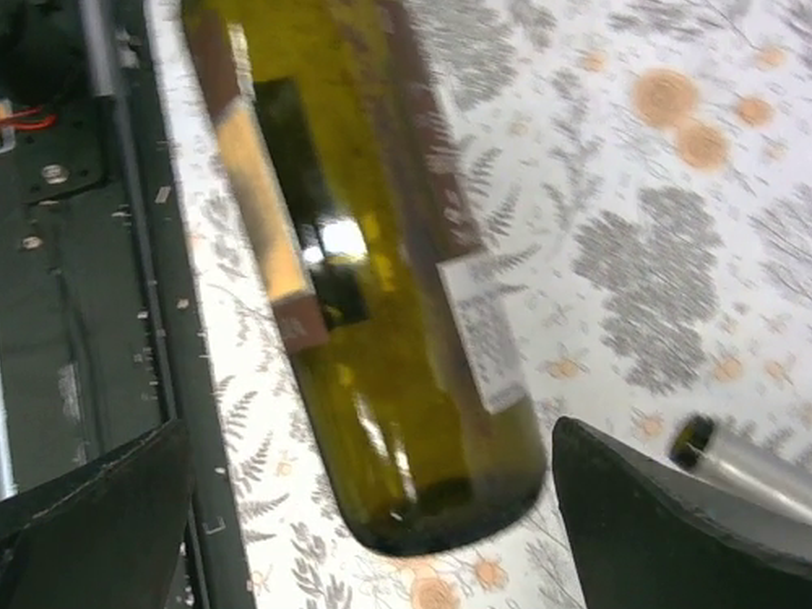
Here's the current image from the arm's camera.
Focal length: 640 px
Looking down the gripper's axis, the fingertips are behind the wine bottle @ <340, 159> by 7.7 cm.
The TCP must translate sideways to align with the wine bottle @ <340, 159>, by 0.8 cm to the left.
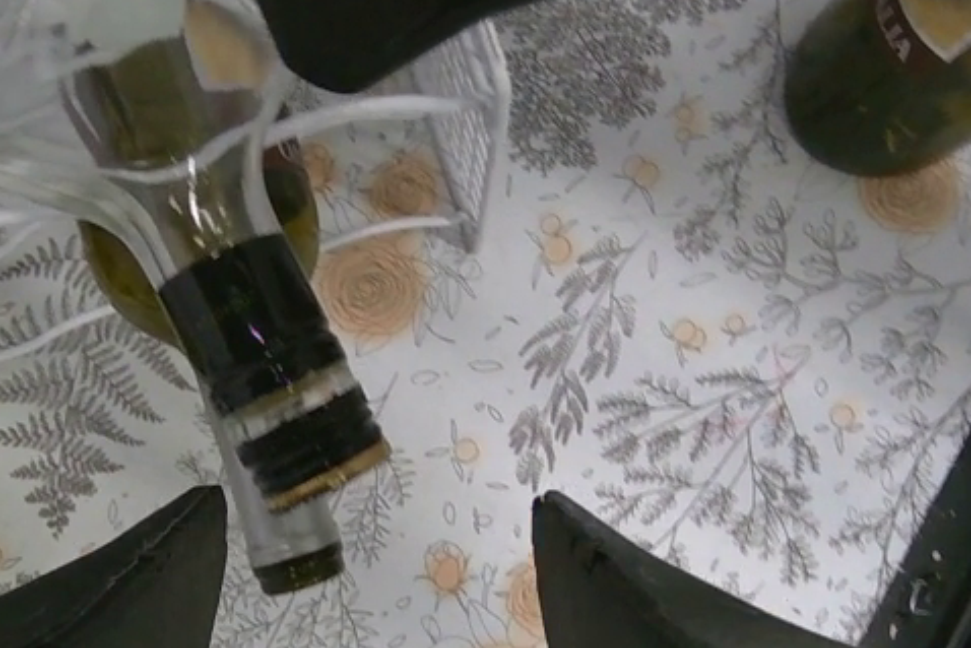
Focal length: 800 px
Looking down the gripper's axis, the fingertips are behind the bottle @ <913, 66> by 15.7 cm.
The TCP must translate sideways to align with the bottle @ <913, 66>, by 16.5 cm to the right.
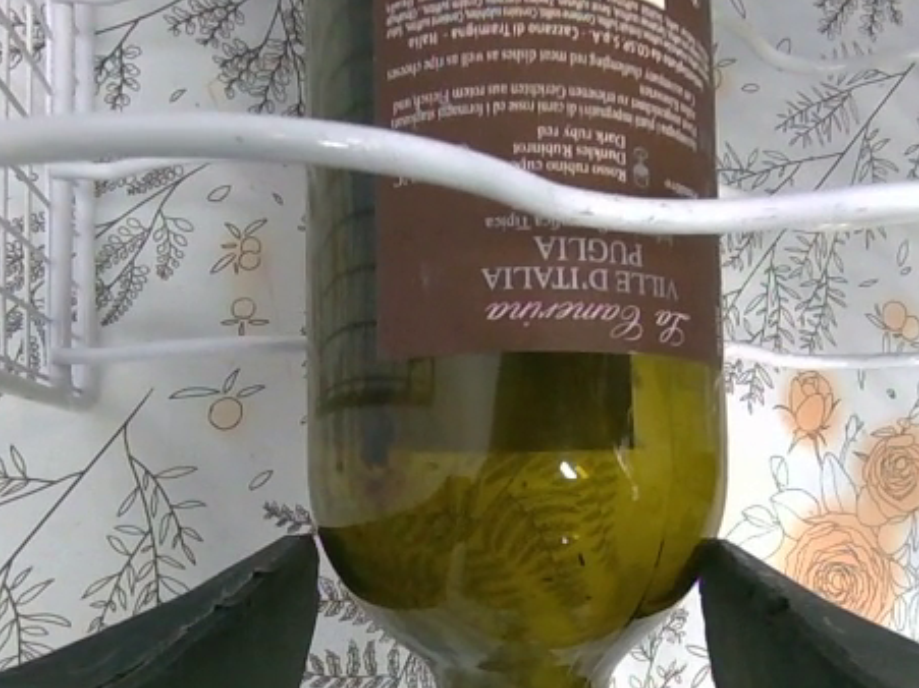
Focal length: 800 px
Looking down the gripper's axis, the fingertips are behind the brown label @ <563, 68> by 3.1 cm.
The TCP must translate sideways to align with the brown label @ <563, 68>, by 0.9 cm to the right.
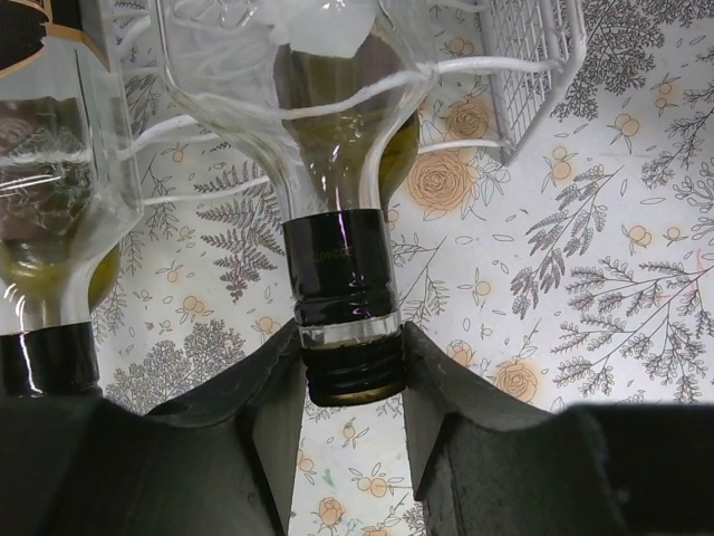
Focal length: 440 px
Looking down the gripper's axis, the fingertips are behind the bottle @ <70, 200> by 1.4 cm.
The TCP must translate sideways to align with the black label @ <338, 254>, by 0.3 cm to the left.
